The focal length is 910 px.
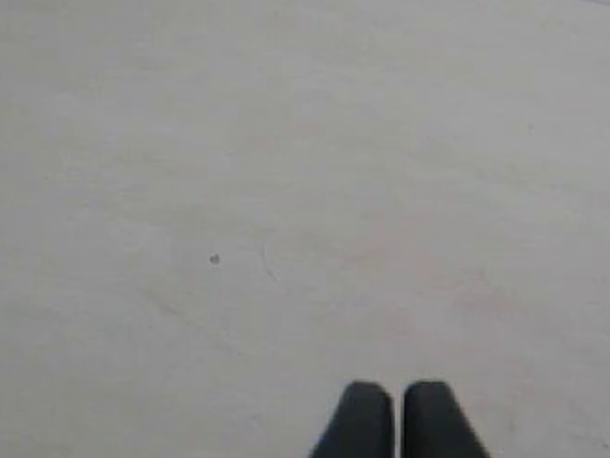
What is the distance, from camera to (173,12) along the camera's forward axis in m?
0.55

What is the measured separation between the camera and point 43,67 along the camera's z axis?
0.49 metres

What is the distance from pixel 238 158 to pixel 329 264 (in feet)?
0.27

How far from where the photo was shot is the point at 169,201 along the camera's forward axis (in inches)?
16.55

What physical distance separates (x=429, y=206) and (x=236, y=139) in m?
0.10

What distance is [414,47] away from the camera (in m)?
0.55

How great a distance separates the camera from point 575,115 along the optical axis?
0.51 meters

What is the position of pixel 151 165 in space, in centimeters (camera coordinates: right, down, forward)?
(-7.1, -3.0, 43.9)

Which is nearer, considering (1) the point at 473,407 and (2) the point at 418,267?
(1) the point at 473,407

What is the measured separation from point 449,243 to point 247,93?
14.6 cm

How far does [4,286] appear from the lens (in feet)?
1.22

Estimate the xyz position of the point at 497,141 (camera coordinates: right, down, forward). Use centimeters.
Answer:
(10.4, -4.7, 48.3)

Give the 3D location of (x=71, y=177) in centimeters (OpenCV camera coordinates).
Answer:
(-10.4, -2.4, 42.6)

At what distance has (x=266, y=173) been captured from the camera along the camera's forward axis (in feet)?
1.45

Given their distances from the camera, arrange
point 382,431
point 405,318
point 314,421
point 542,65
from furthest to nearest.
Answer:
point 542,65 → point 405,318 → point 314,421 → point 382,431

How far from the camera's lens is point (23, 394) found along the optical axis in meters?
0.34

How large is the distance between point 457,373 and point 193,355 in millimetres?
102

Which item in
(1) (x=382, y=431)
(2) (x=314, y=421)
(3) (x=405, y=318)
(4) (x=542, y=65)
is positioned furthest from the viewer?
(4) (x=542, y=65)

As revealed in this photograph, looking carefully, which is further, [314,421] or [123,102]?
[123,102]

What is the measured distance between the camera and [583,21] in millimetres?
606

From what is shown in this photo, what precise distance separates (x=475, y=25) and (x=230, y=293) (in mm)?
295

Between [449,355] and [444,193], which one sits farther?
[444,193]

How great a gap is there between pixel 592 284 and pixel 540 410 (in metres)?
0.08
